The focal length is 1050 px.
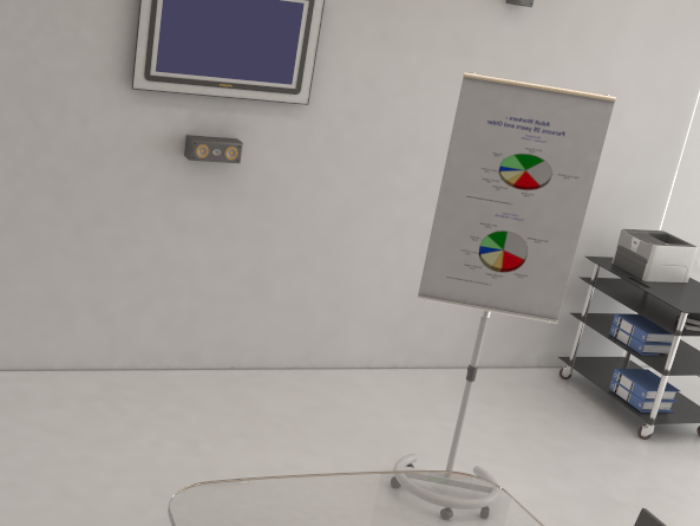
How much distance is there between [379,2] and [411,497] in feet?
10.4

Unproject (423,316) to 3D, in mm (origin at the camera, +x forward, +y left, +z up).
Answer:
(6815, -470, -346)

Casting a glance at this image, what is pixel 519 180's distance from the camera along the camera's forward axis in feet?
15.9

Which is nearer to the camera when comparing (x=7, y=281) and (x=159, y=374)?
(x=7, y=281)

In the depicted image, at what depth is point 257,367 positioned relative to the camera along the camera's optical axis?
21.2 ft

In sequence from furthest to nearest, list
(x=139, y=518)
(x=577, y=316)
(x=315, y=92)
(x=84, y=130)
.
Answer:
(x=577, y=316)
(x=315, y=92)
(x=84, y=130)
(x=139, y=518)

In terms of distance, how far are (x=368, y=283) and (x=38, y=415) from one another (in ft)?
7.31

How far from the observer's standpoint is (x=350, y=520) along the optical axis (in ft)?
11.7

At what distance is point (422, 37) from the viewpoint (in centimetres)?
615

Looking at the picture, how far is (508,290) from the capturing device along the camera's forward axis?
4.98 metres

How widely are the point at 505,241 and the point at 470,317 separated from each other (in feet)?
6.89

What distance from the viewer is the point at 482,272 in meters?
4.97

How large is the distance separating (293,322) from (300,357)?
0.26 metres

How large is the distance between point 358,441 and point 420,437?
40 cm

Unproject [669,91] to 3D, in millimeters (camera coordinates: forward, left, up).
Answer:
(6971, -2039, 1088)

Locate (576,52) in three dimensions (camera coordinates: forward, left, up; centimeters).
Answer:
(659, -137, 127)

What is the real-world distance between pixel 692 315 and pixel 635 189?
1.08 m

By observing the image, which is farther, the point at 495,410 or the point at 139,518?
the point at 495,410

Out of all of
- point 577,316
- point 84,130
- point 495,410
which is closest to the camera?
point 84,130

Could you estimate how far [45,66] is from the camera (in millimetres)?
5364

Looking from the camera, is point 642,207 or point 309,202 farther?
point 642,207

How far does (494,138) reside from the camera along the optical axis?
15.7 ft

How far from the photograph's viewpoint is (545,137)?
4774 millimetres
